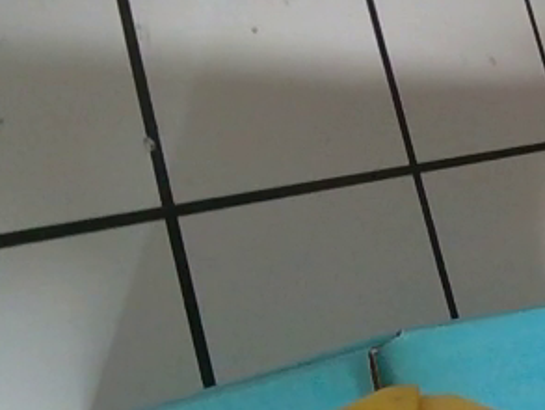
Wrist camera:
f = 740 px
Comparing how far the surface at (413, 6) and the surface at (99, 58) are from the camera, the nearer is the surface at (99, 58).
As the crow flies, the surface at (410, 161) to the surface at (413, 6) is 0.07 meters.
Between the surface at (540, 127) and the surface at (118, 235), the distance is 0.19 meters.
